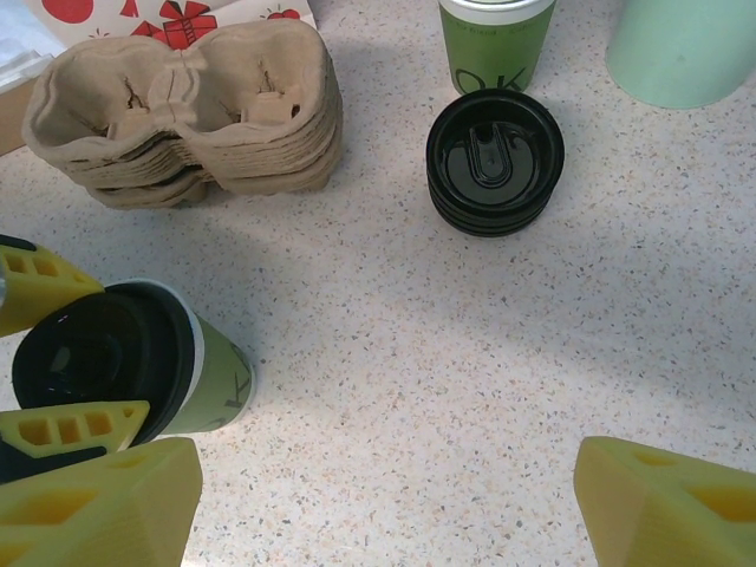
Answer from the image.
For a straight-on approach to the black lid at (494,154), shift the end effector 77 millimetres to the right and 14 millimetres up.
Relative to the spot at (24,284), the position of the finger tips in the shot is lower.
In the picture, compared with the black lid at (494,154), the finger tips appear lower.
